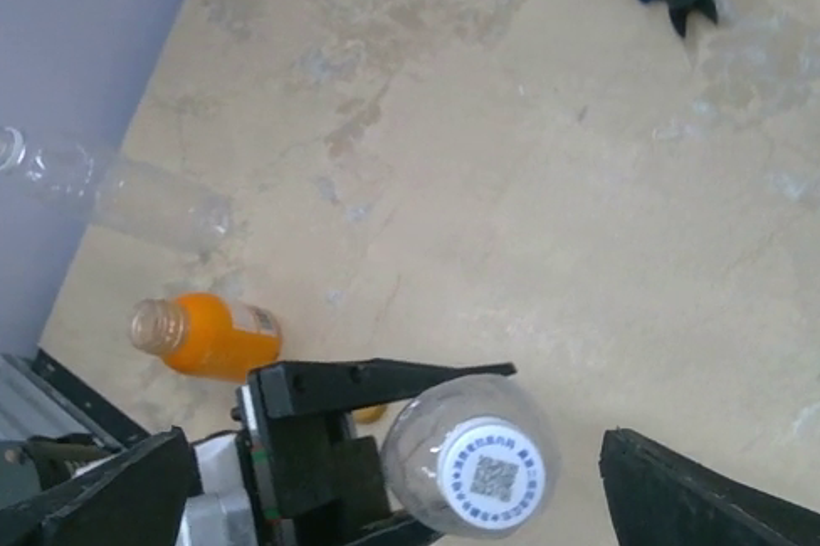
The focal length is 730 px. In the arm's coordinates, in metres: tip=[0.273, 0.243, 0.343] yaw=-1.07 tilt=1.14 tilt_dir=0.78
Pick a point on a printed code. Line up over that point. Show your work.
Printed code: pixel (494, 474)
Spot straight below the gripper: (520, 470)
Gap right in the picture ≈ -0.006 m
Gap up in the picture ≈ -0.001 m
Picture right, in the arm's axes = (cos(yaw), sin(yaw)) = (cos(-1.07), sin(-1.07)) = (0.480, -0.877)
Picture up, in the arm's axes = (-sin(yaw), cos(yaw)) = (0.877, 0.480)
Move = gap right × picture right + gap up × picture up = -0.006 × (0.480, -0.877) + (-0.001) × (0.877, 0.480) = (-0.004, 0.005) m
Target = tip + move = (0.273, 0.243) + (-0.004, 0.005) = (0.269, 0.248) m
Length of the move = √((-0.004)² + 0.005²) = 0.006 m
Lined up already (within 0.02 m)? 0.006 < 0.02, so yes
